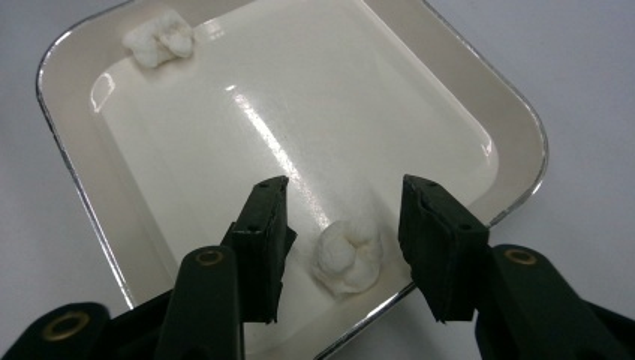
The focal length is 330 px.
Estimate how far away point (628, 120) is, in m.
0.143
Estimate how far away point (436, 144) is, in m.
0.132
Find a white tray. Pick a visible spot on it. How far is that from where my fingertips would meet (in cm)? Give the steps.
Where the fingertips would meet: pixel (342, 198), depth ≈ 11.2 cm
White tray: pixel (334, 93), depth ≈ 14.0 cm
Forward = object depth - fingertip depth = 14.0 - 11.2 = 2.8 cm
Right of the fingertips ≈ -0.1 cm
Down from the fingertips ≈ -4.3 cm
Straight-line distance = sqrt(forward^2 + right^2 + down^2) = sqrt(2.8^2 + (-0.1)^2 + (-4.3)^2) = 5.1 cm
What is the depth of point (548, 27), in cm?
16.2
